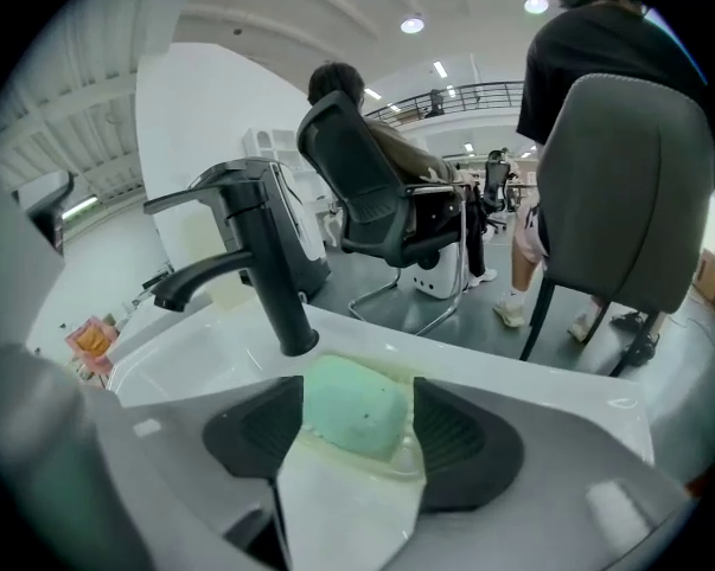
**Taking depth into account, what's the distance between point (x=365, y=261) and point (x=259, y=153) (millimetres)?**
Roughly 1852 mm in a straight line.

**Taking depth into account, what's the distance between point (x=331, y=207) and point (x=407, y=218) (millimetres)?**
Roughly 2082 mm in a straight line.

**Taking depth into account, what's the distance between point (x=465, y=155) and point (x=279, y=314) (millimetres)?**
Roughly 6360 mm in a straight line.

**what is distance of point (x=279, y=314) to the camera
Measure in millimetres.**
About 166 mm from the camera.

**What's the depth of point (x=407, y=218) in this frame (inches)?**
Maybe 22.5 in.

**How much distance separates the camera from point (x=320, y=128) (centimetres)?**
Looks like 47.7 cm.

